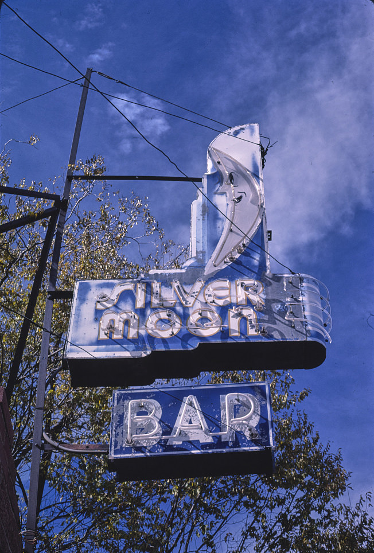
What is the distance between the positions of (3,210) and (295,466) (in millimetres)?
9801

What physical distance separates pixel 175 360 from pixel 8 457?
3379 mm

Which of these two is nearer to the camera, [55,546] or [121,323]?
[121,323]

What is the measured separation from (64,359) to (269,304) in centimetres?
326

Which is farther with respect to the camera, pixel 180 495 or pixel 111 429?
pixel 180 495

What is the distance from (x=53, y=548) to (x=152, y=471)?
5562 mm

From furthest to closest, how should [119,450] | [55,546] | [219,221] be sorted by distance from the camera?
1. [55,546]
2. [219,221]
3. [119,450]

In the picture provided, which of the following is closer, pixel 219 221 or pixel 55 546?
pixel 219 221

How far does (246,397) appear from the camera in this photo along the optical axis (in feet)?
29.7

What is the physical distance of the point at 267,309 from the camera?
9.34 m

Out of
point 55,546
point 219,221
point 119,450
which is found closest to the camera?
point 119,450

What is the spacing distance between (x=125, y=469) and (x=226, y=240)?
409cm

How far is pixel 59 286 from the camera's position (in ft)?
50.6

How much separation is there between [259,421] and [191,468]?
121 centimetres

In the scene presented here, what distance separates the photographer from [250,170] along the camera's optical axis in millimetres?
11281

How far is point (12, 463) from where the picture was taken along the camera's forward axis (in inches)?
252

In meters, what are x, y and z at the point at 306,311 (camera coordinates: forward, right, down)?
(9.25, 1.84, 0.54)

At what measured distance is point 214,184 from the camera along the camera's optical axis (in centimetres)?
1122

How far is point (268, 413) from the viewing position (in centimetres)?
896

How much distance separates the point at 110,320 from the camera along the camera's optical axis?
9477 millimetres

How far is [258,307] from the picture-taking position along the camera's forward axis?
30.6 ft

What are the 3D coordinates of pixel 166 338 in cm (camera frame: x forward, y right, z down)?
(912, -31, 94)

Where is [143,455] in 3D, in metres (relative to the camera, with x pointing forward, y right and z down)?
(8.52, -0.62, 2.55)
